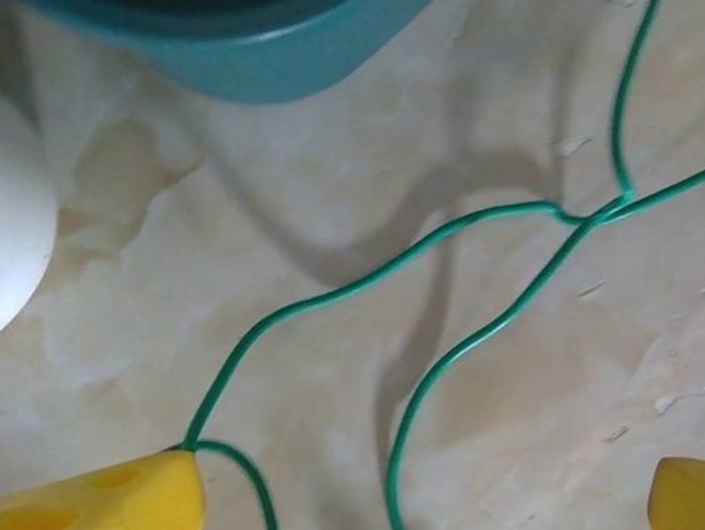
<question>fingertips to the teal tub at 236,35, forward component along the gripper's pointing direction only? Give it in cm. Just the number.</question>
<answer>3.0</answer>
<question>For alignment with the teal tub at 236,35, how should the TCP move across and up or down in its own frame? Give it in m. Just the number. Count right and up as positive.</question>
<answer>[-0.032, 0.069]</answer>
